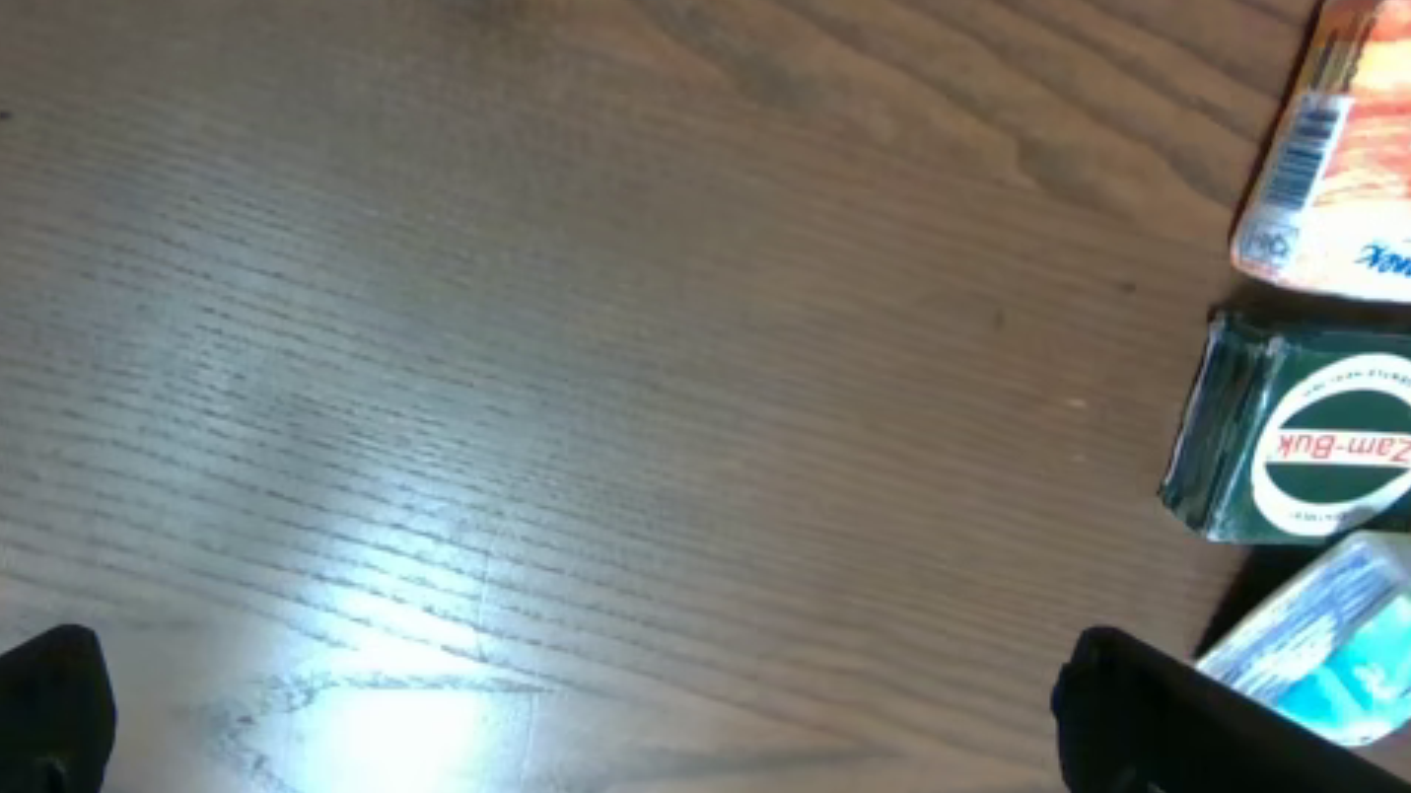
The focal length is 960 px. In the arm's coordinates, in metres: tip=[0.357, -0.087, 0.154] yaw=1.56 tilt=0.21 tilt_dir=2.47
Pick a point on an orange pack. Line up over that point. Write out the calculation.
Orange pack: pixel (1368, 214)
Where the gripper would land: (491, 293)
Error right in the image ≈ 0.220 m
Error up in the image ≈ 0.024 m
Image right, in the arm's axes = (cos(yaw), sin(yaw)) = (cos(1.56), sin(1.56)) = (0.011, 1.000)
Image up, in the arm's axes = (-sin(yaw), cos(yaw)) = (-1.000, 0.011)
Move = error right × image right + error up × image up = 0.220 × (0.011, 1.000) + 0.024 × (-1.000, 0.011) = (-0.022, 0.220) m
New position = tip + move = (0.357, -0.087) + (-0.022, 0.220) = (0.335, 0.133) m
Length of the move = √((-0.022)² + 0.220²) = 0.221 m
Lined up before the move (within 0.02 m)? 0.221 ≥ 0.02, so no
